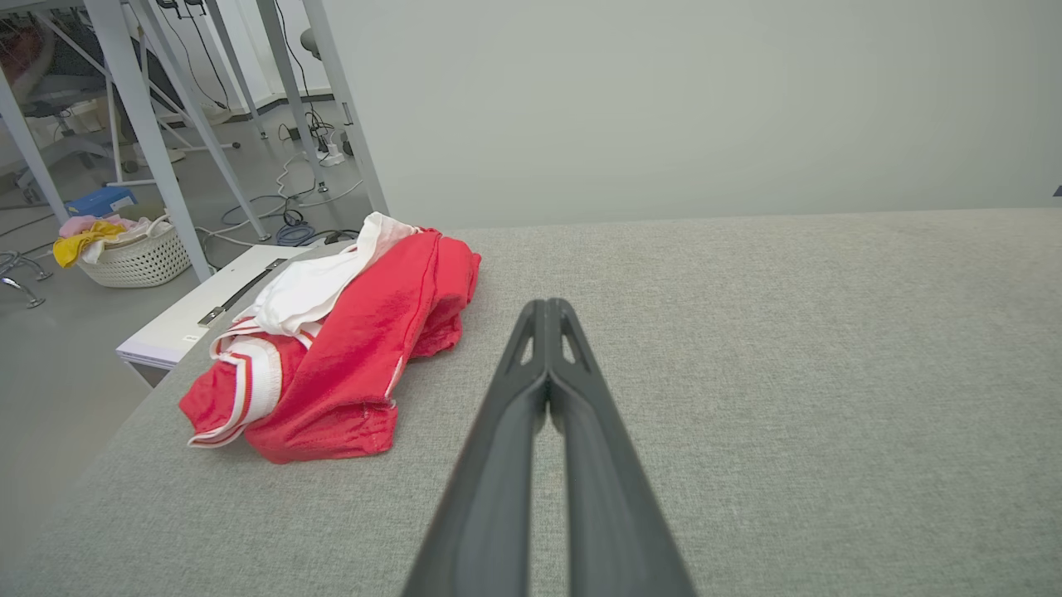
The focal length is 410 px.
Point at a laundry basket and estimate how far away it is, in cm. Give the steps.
Location: (142, 264)
Edge pixels: (125, 244), (146, 286)
Span in the image = sqrt((146 - 125)^2 + (286 - 244)^2) = 47 px
True span: about 12.6 cm
Distance from the camera = focal length * true span / span in the image = 410 * 12.6 / 47 = 109.9 cm
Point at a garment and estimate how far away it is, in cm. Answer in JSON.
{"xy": [293, 390], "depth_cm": 23.9}
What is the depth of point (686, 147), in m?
0.620
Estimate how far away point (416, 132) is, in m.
0.647
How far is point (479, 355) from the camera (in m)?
0.300
